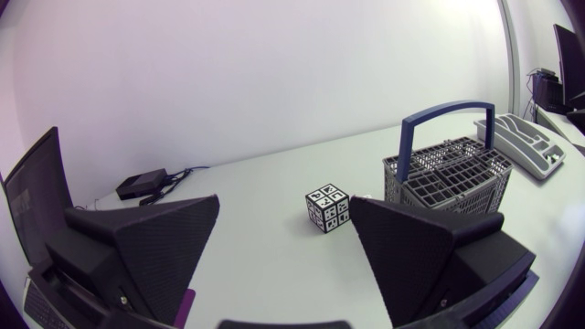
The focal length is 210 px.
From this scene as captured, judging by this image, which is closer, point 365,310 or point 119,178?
point 365,310

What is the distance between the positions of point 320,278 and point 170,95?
76.6cm

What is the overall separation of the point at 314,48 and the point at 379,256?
710 mm

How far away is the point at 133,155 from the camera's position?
0.777m

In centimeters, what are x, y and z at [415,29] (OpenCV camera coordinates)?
(54.1, -49.1, 62.0)

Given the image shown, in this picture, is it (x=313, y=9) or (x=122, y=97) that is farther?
(x=122, y=97)

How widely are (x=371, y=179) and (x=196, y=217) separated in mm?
477

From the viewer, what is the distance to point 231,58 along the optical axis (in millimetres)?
661

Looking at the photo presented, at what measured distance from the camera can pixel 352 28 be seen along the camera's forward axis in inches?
24.78

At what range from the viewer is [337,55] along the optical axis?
668 mm

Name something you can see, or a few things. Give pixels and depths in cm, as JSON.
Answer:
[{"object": "cube", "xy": [330, 209], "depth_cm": 34.4}, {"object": "basket", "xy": [449, 174], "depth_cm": 23.3}]

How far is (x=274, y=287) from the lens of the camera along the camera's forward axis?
0.893 ft

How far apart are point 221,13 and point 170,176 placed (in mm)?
658

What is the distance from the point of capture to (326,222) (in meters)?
0.349

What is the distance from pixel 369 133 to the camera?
74.8 centimetres

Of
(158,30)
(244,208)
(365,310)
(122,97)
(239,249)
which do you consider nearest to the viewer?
(365,310)

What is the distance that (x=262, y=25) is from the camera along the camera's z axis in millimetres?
620

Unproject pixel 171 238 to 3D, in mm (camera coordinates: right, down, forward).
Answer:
(-40, 31, 61)
